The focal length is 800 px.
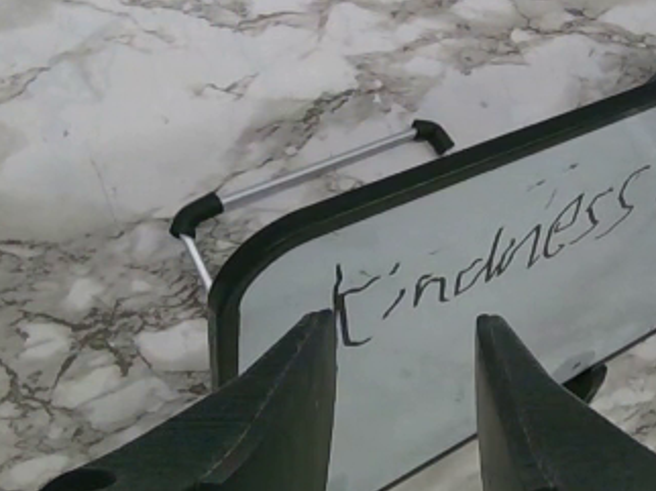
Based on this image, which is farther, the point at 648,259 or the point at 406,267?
the point at 648,259

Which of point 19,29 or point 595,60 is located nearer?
point 19,29

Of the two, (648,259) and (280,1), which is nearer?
(648,259)

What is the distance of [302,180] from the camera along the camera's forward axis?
1.309ft

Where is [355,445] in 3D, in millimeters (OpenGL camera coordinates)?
(10, -70, -282)

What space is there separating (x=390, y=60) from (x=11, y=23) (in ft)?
0.607

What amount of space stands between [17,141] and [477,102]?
9.30 inches

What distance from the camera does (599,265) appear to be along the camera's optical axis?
10.96 inches

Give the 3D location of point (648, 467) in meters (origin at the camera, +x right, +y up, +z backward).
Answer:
(0.031, -0.022, -0.074)

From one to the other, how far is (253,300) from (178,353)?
7.53 inches

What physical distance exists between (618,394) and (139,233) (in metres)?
0.260

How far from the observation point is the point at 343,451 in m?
0.281

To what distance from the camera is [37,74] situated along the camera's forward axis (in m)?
0.374

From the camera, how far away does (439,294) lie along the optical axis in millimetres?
225

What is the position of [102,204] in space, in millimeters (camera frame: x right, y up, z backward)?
(-97, 18, -366)

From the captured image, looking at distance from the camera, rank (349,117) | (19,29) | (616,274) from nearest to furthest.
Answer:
(616,274) < (19,29) < (349,117)

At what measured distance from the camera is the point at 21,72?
0.372m

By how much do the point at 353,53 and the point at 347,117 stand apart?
1.52 inches

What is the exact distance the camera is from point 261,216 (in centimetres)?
38.7

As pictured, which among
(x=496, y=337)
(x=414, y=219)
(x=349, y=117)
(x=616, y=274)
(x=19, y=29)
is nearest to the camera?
(x=496, y=337)

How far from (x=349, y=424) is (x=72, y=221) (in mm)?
166

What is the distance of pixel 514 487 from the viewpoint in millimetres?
83

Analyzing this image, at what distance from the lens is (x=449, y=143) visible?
1.400ft
